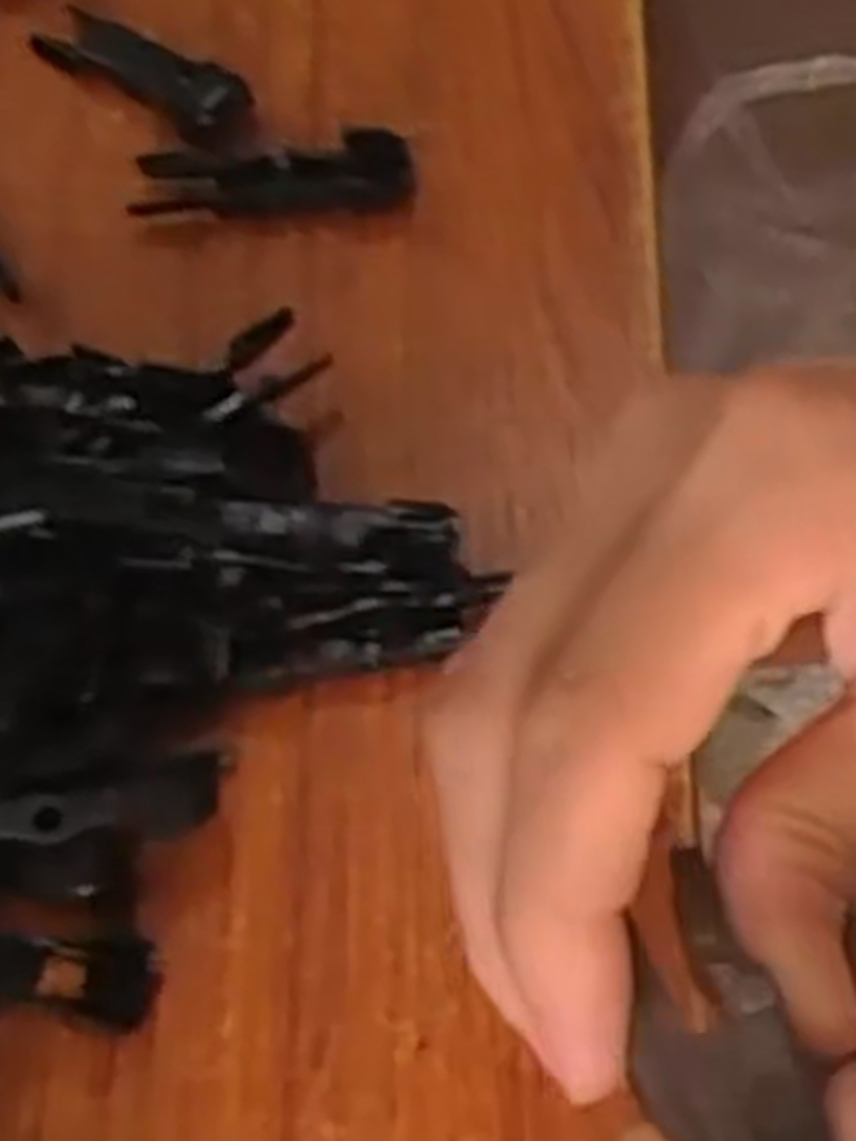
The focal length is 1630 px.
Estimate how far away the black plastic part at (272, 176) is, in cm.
33.0
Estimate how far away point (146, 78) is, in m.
0.34
